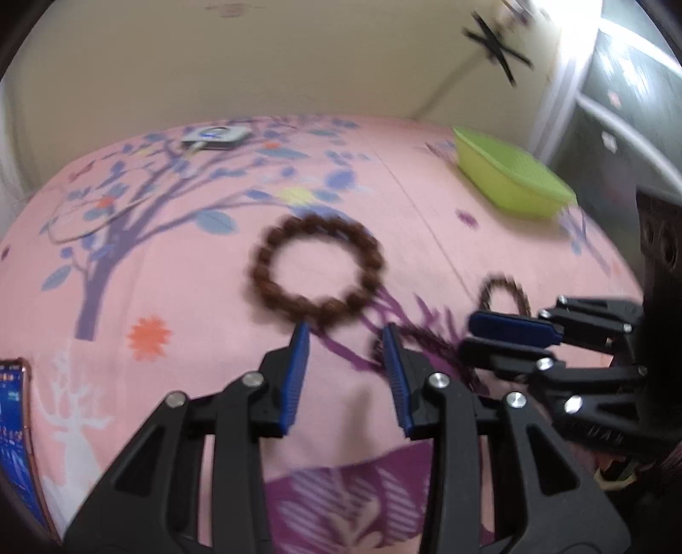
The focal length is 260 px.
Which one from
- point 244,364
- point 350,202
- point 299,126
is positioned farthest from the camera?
point 299,126

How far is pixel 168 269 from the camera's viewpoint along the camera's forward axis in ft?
0.515

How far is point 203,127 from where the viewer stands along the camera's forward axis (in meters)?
0.346

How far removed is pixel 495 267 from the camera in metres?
0.207

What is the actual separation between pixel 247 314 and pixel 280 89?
0.394m

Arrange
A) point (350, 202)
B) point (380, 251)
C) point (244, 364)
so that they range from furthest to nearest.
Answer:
point (350, 202), point (380, 251), point (244, 364)

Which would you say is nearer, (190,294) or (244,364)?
(244,364)

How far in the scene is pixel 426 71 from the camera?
1.238 ft

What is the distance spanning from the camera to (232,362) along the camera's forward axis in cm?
12.6

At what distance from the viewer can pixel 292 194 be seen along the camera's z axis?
9.18 inches

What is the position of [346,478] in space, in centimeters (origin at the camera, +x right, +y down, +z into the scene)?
(0.1, 10.0, 9.6)

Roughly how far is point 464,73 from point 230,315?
23.06 inches

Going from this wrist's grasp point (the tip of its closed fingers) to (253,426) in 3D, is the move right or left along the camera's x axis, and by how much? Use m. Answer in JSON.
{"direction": "left", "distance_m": 0.026}

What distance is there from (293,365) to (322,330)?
0.059m

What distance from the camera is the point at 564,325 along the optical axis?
113 mm

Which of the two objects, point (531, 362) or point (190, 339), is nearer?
point (531, 362)

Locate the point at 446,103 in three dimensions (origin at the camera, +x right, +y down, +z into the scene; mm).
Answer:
(214, -348, 439)

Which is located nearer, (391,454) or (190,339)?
(391,454)

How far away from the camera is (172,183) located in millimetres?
229

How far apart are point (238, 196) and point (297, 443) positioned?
0.676 feet

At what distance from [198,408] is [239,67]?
0.453 metres

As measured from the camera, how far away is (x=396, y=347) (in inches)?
3.87

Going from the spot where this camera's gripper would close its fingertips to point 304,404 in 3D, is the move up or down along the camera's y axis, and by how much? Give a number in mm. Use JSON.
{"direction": "down", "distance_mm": 33}

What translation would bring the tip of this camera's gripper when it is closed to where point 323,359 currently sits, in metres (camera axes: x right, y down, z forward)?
(-0.011, 0.013, 0.005)

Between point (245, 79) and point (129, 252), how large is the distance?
13.32 inches

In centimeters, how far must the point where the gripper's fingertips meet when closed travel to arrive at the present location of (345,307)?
2.3

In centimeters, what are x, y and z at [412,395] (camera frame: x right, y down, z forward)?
(2.1, 3.9, 7.3)
